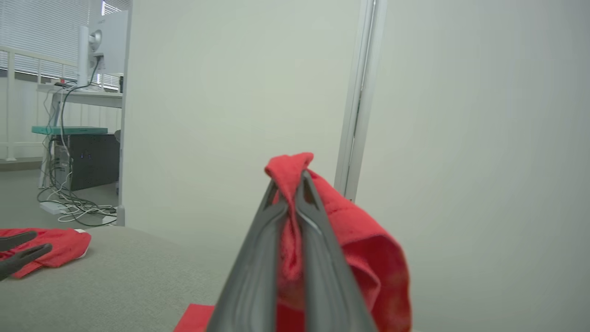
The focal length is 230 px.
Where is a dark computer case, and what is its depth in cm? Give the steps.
Position in the image: (93, 165)
Opposite edges: (87, 134), (87, 187)
Size in pixels = 187 - 134 = 53 px
True size: about 44.7 cm
Depth = focal length * true size / size in pixels = 230 * 44.7 / 53 = 194.0 cm
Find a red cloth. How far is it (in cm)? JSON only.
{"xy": [68, 241], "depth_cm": 43.6}
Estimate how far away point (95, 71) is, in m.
1.400
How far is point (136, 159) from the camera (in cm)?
100.1
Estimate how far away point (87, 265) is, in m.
0.424
